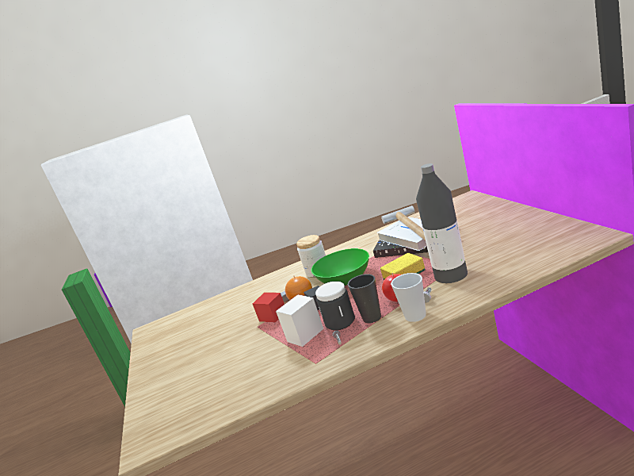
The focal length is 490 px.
Looking at this photo, is the sponge located at column 403, row 266 farther from the camera than the spot at column 122, row 288?
no
What is the Euclidean distance between the bottle located at column 441, row 228 and the jar located at column 310, row 252? Answer in feet.
1.5 ft
How far off is the jar located at column 310, row 252 from whoever took this picture? Answer in feet.
Around 5.0 ft.
